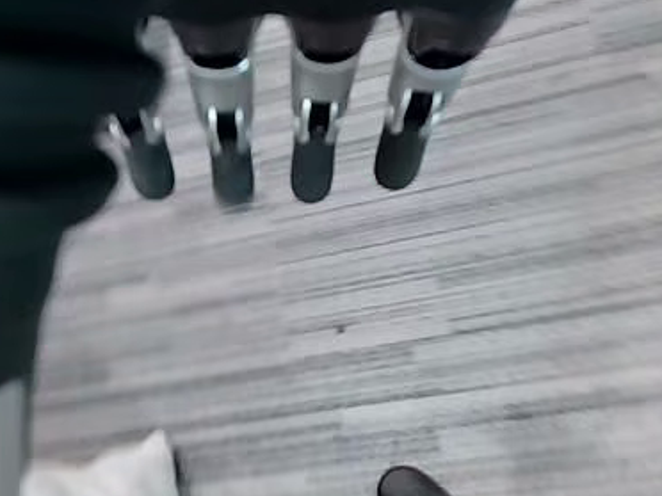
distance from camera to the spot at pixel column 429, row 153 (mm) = 694
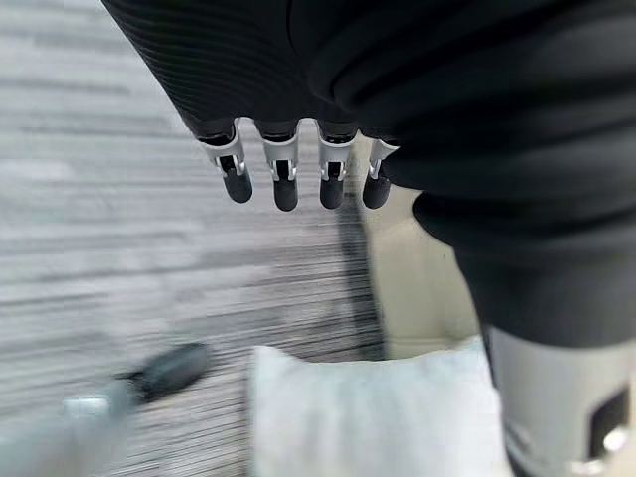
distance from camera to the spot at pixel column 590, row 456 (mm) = 76
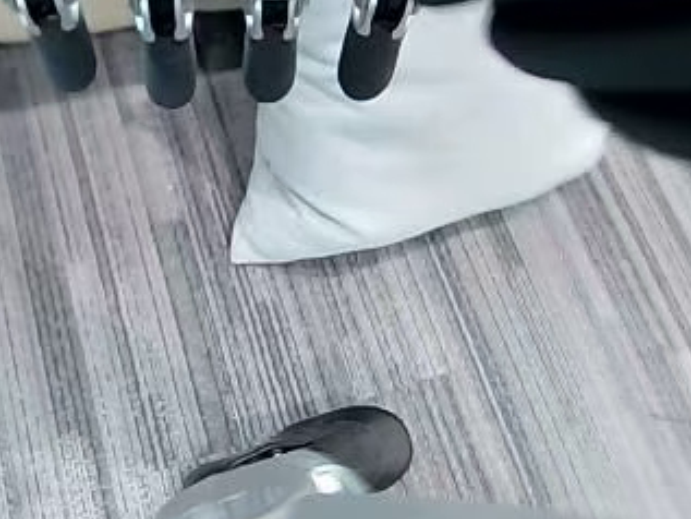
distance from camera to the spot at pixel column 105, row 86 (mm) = 615
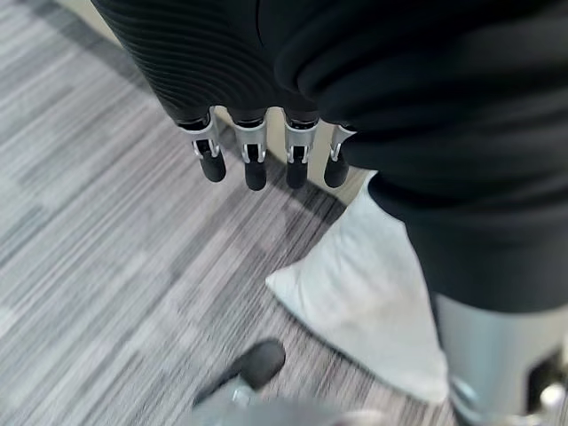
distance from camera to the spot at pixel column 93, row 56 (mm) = 719
